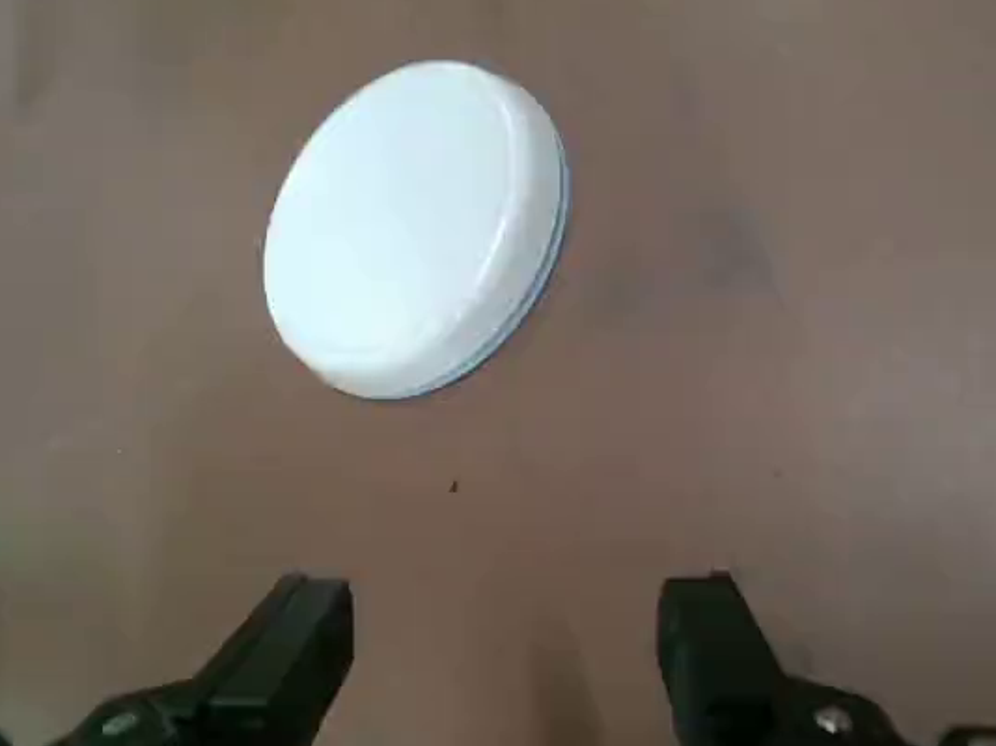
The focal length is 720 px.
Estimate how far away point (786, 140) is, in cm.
29.7
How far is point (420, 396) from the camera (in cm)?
34.6
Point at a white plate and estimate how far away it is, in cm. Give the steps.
Pixel: (403, 228)
Opposite edges: (337, 389), (493, 75)
Apparent size = √((493 − 337)² + (389 − 75)²) = 351 px
Physical size ≈ 16.8 cm
Distance = focal length × physical size / apparent size = 720 × 16.8 / 351 = 34.5 cm
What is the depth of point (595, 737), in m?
0.267
